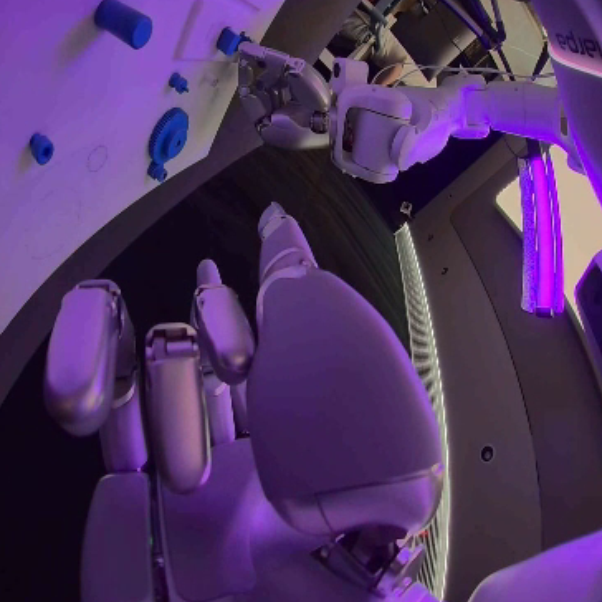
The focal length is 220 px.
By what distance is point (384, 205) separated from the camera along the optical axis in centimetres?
290.2

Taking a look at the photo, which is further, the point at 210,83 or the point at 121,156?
the point at 210,83

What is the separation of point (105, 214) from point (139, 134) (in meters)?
0.086

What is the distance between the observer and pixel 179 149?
228 mm

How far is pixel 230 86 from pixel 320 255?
101.5 centimetres

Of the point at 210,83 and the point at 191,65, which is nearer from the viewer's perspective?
the point at 191,65

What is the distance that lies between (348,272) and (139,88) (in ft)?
4.747

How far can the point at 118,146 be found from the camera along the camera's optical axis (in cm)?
14.7

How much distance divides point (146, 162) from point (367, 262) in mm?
1804

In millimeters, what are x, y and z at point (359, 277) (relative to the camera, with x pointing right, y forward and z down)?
(436, 1627, -141)

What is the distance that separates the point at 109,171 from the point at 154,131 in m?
0.063

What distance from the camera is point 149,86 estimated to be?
0.449 ft

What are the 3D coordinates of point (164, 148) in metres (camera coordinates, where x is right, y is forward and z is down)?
(-0.156, 0.206, -0.147)

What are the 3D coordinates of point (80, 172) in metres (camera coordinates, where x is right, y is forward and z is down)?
(-0.185, 0.117, -0.092)

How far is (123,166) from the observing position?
0.172 m

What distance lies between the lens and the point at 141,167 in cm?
20.6

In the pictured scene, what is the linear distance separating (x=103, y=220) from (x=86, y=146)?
0.327 ft

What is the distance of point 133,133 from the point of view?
0.513 ft

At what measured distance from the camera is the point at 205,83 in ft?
0.701

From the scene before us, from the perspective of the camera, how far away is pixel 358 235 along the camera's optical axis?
1.870 metres
